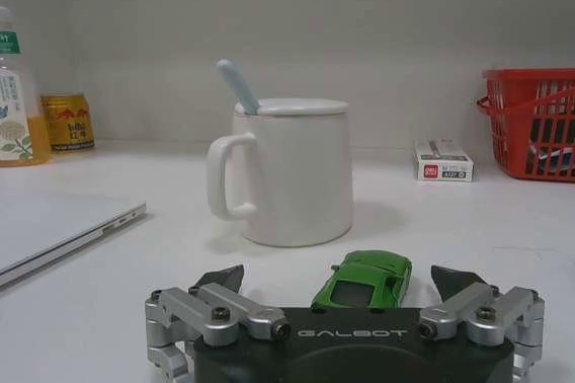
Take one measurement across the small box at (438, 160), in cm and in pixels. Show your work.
Actual size ~ 5.8 cm
Edge pixels: (416, 160), (472, 160)
Size in the image = 472 - 416 = 56 px
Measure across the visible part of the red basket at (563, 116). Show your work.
Actual size ~ 11.6 cm
Edge pixels: (563, 69), (563, 181)
Size in the image = 181 - 69 = 112 px
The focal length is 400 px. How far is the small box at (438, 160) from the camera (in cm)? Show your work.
Depth = focal length * actual size / size in the image = 400 * 5.8 / 56 = 41.4 cm
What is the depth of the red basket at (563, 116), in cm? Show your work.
Depth = focal length * actual size / size in the image = 400 * 11.6 / 112 = 41.4 cm
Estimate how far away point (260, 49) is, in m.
0.627
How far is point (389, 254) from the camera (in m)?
0.222
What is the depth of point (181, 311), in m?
0.136
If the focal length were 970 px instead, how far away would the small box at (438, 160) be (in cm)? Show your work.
Depth = focal length * actual size / size in the image = 970 * 5.8 / 56 = 100.5 cm
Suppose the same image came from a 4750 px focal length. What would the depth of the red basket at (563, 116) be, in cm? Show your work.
Depth = focal length * actual size / size in the image = 4750 * 11.6 / 112 = 492.0 cm
